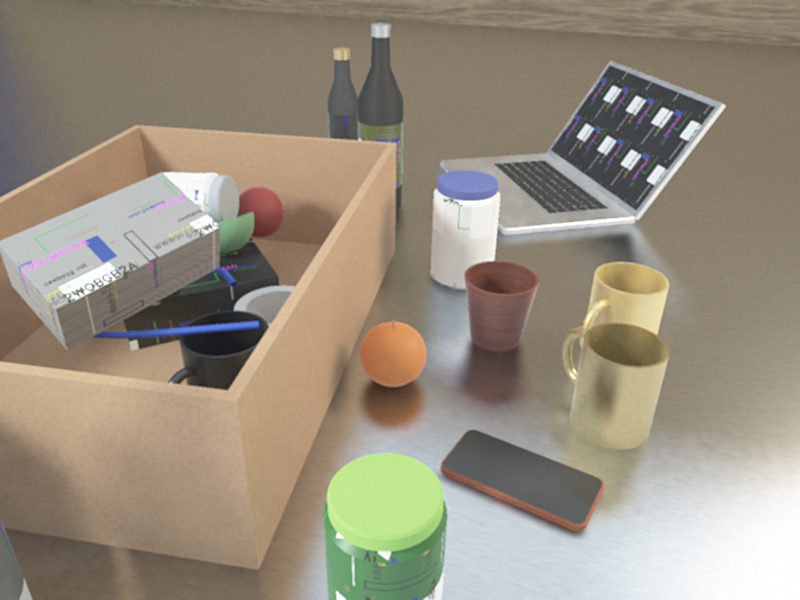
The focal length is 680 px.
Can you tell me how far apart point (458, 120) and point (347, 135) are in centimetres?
48.1

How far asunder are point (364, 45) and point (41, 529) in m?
2.37

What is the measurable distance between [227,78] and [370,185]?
57.34 inches

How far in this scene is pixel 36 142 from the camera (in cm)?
150.7

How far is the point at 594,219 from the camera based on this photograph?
115.0 centimetres

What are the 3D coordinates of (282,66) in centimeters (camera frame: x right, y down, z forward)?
(-38.8, -77.0, 225.8)

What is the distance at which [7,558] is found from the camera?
0.46m

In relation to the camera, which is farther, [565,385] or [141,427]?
[565,385]

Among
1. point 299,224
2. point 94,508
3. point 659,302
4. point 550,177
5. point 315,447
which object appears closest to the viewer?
point 94,508

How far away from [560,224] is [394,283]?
33.4cm

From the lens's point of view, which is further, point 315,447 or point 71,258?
point 315,447

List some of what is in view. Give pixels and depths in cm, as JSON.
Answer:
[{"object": "jar", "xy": [463, 224], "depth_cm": 90.2}]

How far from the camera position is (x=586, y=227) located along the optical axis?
1145mm

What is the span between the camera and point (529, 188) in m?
1.27

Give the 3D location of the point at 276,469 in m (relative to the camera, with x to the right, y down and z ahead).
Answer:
(-0.103, 0.141, 0.568)

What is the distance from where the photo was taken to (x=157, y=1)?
11.801 feet

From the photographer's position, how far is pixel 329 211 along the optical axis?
3.401 ft

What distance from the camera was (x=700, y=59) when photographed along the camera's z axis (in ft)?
8.14
